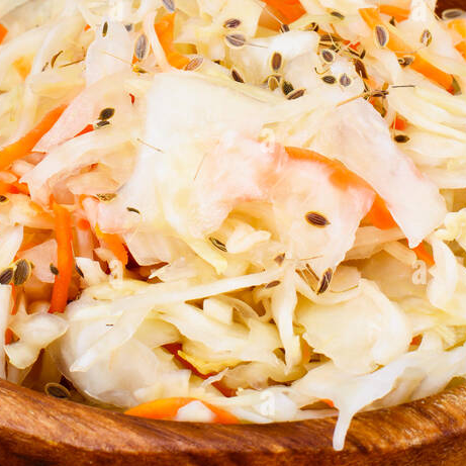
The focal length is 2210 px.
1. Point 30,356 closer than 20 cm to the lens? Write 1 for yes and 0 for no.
0
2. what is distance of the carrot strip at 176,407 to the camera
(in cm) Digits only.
38.1
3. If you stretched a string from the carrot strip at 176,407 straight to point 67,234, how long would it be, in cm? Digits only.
3.9
